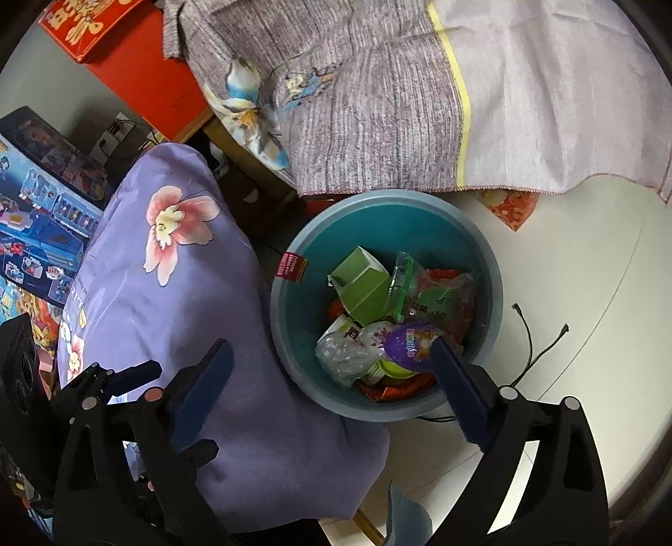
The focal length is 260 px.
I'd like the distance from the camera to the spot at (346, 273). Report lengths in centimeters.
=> around 34.3cm
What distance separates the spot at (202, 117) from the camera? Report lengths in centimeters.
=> around 44.9cm
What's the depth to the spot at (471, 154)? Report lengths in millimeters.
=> around 260mm
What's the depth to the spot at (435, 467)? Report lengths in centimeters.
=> around 46.0cm
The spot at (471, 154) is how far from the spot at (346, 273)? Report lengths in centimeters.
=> around 22.6cm
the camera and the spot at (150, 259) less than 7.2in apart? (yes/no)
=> no
